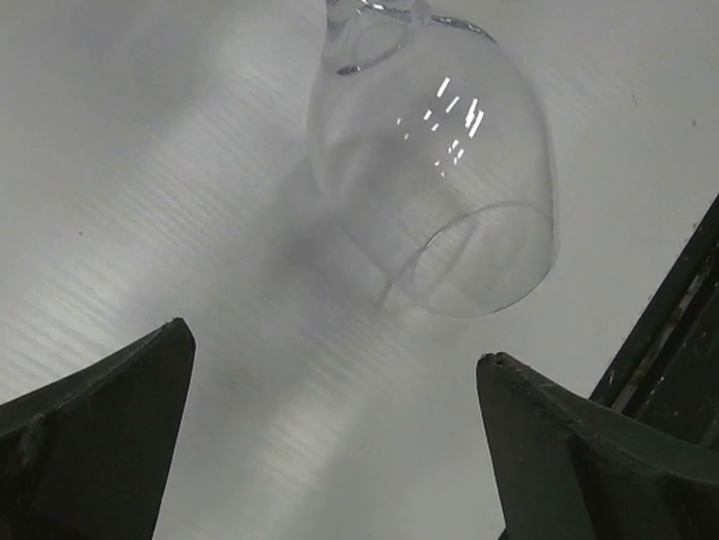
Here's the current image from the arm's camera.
> Of pixel (73, 101) and pixel (398, 457), which sits deeper in the scene?
Pixel (398, 457).
> How much farther off is pixel (411, 427) than pixel (123, 424)? [inches]
5.2 inches.
> How far is pixel (305, 439) from me, looking through this camera? [inches]
8.9 inches.
